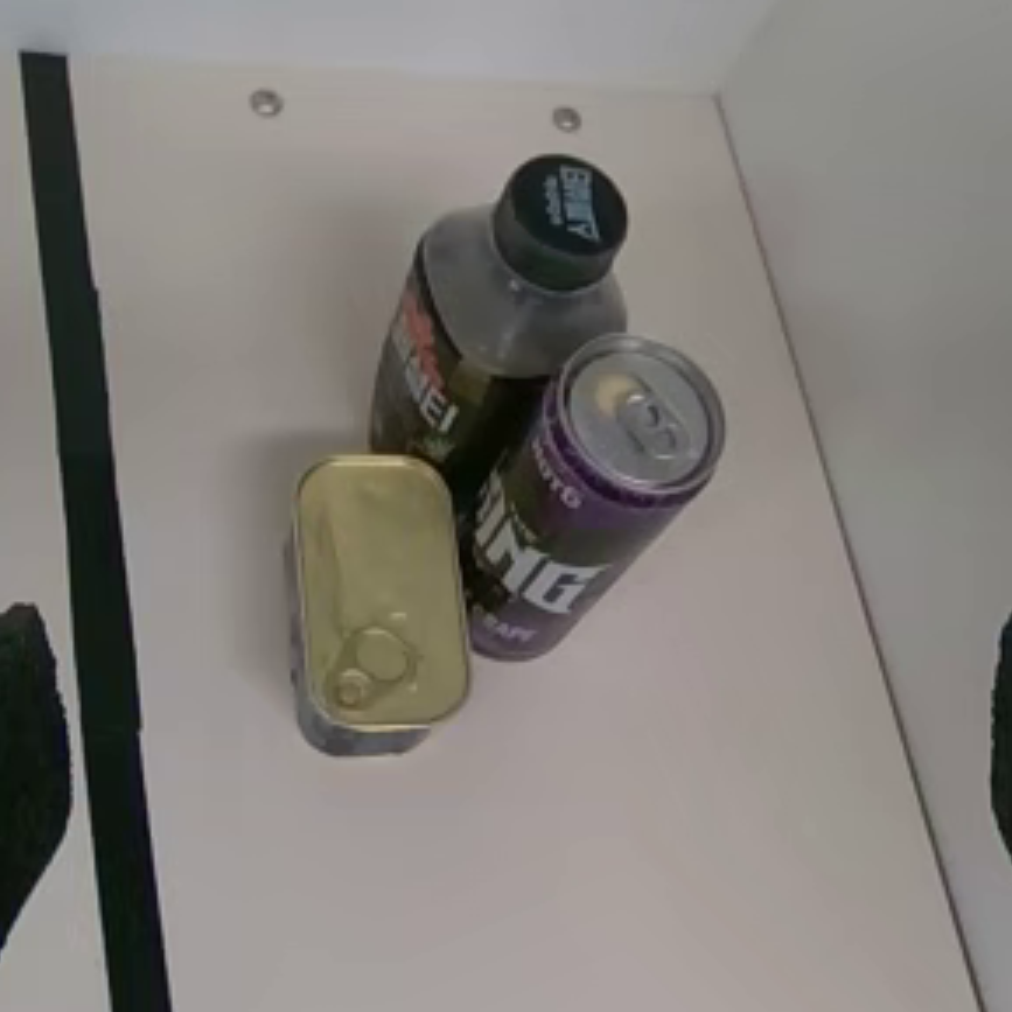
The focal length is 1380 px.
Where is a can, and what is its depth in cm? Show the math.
Location: (621, 442)
Edges: (520, 446), (636, 553)
Size in the image = sqrt((636 - 520)**2 + (553 - 446)**2) = 158 px
True size ~ 4.9 cm
Distance = focal length * true size / size in the image = 1380 * 4.9 / 158 = 42.8 cm
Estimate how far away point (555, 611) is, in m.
0.483
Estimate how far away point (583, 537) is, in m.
0.431
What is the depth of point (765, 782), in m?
0.551
